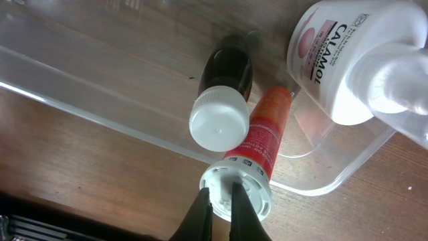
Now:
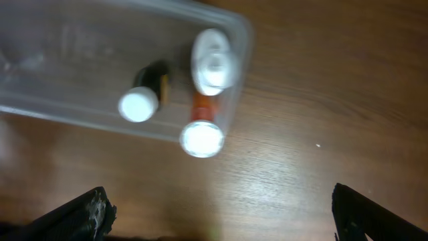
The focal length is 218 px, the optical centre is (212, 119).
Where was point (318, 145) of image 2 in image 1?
[409, 189]
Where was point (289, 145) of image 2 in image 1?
[370, 181]
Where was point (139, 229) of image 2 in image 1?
[154, 229]
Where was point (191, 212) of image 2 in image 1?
[219, 225]
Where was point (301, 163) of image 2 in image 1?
[375, 204]
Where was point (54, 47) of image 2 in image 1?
out of view
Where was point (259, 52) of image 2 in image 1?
hidden
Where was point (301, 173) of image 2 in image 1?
[369, 214]
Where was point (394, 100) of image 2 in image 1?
out of view
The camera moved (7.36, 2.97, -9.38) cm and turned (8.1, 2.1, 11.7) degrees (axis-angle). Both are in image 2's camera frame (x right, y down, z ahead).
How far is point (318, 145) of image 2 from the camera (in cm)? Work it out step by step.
Match in image 1: (409, 189)
Lens distortion: small
With the camera's turn undone = (409, 189) rotated by (-8.1, -2.1, -11.7) degrees = (416, 179)
Shift in x = 416 - 318 = 98 px
Pixels from centre = 416 - 212 = 204 px
Depth = (focal length * move right - pixels from centre * move ahead) / shift = (218 * 7.36 - 204 * (-9.38)) / 98 = (1604.48 - (-1913.52)) / 98 = 3518 / 98 = 35.9 cm
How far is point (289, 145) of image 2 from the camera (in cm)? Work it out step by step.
Match in image 1: (370, 181)
Lens distortion: small
With the camera's turn undone = (370, 181) rotated by (-8.1, -2.1, -11.7) degrees = (377, 180)
Shift in x = 377 - 289 = 88 px
Pixels from centre = 377 - 212 = 165 px
Depth = (focal length * move right - pixels from centre * move ahead) / shift = (218 * 7.36 - 165 * (-9.38)) / 88 = (1604.48 - (-1547.7)) / 88 = 3152.18 / 88 = 35.8 cm
